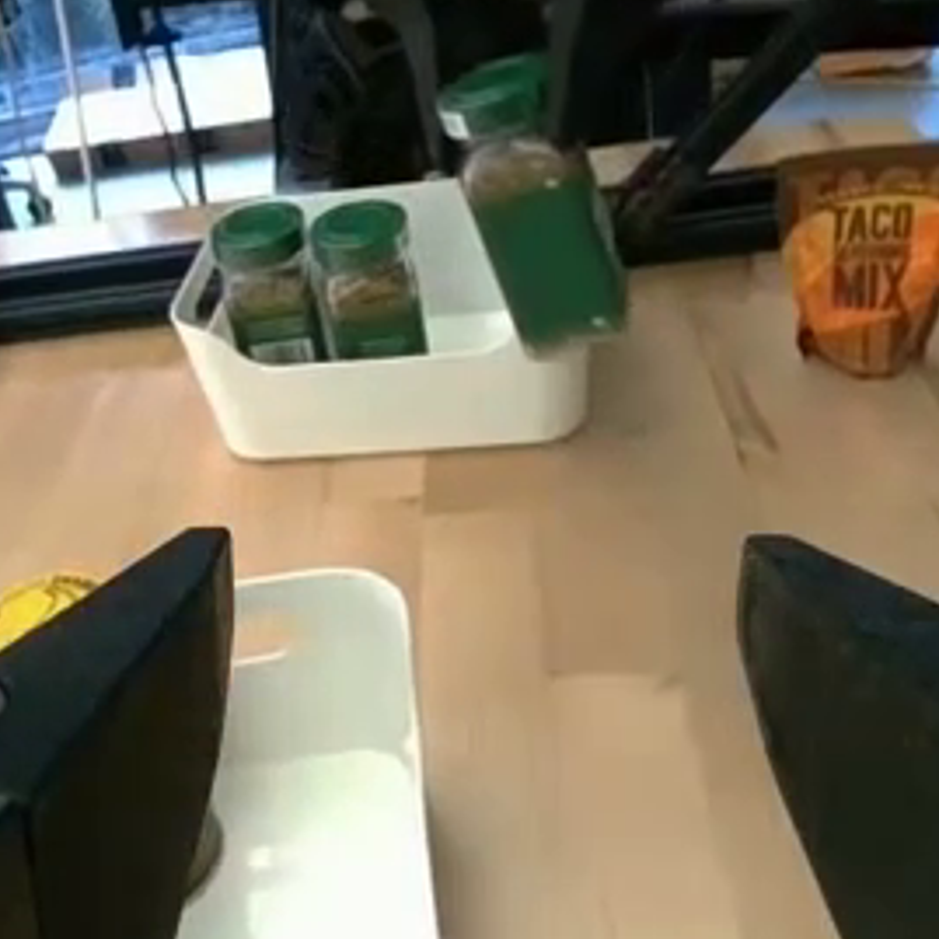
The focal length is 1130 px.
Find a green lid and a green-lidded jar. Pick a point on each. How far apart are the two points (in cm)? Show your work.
Green lid: at (497, 99), depth ≈ 38.8 cm
Green-lidded jar: at (364, 267), depth ≈ 50.9 cm
Offset across the image ≈ 6.3 cm
Depth offset = 50.9 - 38.8 = 12.1 cm
Distance = √(offset across the image² + depth offset²) = √(6.3² + 12.1²) = 13.6 cm
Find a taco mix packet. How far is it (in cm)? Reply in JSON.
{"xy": [877, 204], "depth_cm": 49.1}
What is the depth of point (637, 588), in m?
0.447
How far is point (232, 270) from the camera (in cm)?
52.7
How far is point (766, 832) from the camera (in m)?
0.350
